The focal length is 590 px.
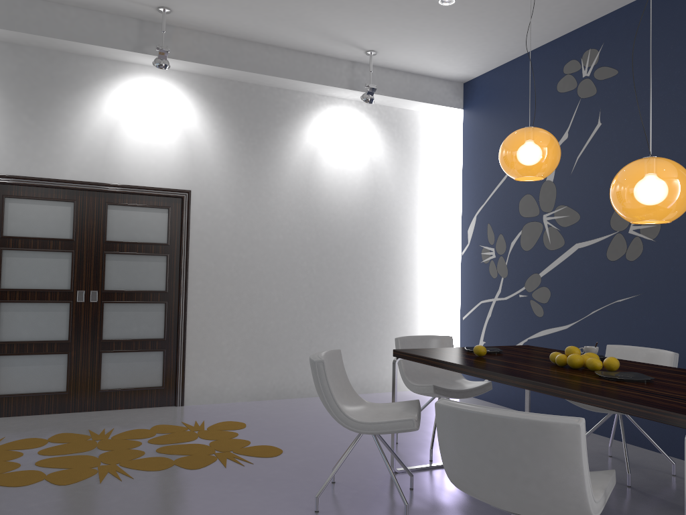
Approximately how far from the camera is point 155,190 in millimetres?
5589

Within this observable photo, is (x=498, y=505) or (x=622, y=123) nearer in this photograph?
(x=498, y=505)

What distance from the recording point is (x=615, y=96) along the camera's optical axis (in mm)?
4872

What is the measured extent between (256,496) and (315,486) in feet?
1.22

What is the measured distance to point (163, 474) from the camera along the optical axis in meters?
3.67

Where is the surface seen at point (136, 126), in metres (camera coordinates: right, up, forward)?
(-1.92, 1.22, 5.54)

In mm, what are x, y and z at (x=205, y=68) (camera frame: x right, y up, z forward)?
(-1306, 1789, 5635)

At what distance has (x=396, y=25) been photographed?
5295 mm

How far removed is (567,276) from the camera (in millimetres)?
5268

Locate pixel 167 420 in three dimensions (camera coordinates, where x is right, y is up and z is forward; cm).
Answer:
(-150, -139, 508)

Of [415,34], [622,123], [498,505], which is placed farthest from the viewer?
[415,34]

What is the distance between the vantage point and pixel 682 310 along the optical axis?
4275mm

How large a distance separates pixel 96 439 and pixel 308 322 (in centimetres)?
242

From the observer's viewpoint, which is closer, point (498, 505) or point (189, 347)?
point (498, 505)

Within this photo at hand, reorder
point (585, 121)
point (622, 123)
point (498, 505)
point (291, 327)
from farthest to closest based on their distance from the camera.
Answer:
1. point (291, 327)
2. point (585, 121)
3. point (622, 123)
4. point (498, 505)

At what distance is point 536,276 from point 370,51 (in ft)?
8.91

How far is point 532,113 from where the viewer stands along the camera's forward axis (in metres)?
5.74

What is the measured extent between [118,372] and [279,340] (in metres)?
1.55

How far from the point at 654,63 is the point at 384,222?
3034mm

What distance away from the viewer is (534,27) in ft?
17.3

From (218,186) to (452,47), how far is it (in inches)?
104

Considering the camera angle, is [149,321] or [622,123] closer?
[622,123]

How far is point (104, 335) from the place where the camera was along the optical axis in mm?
5409
